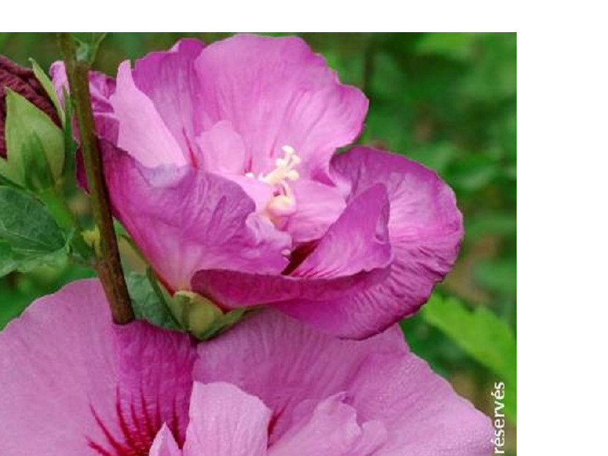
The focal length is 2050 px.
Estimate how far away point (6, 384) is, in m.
0.386
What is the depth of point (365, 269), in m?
0.365
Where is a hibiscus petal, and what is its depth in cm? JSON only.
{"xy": [380, 394], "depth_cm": 39.0}
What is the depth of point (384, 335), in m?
0.389
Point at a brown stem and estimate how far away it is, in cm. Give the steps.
Pixel: (98, 185)
Edges: (69, 33), (123, 321)
Apparent span = √((123 - 69)² + (321 - 33)²) = 293 px
Actual span ≈ 5.4 cm
Depth = focal length × actual span / apparent span = 2050 × 5.4 / 293 = 37.8 cm
